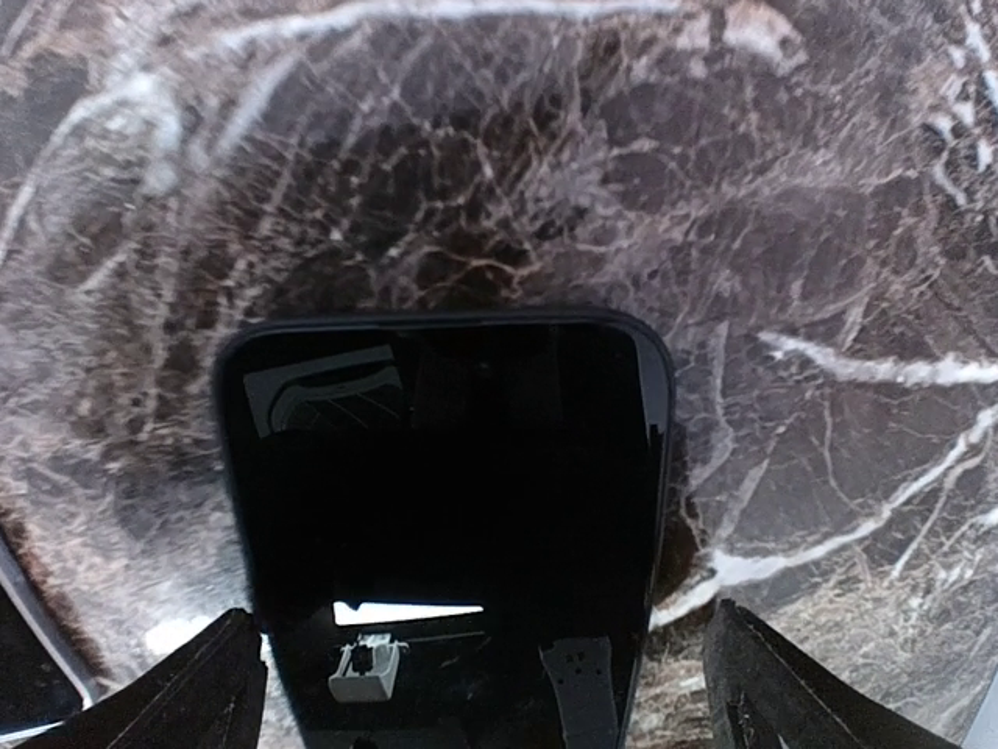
Operator: Please check if the fingers are aligned to the phone at 448,476 within 20 millimetres. (Y/N)
Robot: N
Operator: Distance the end effector must still advance to draw even with the phone at 448,476? (in mm)
Robot: 11
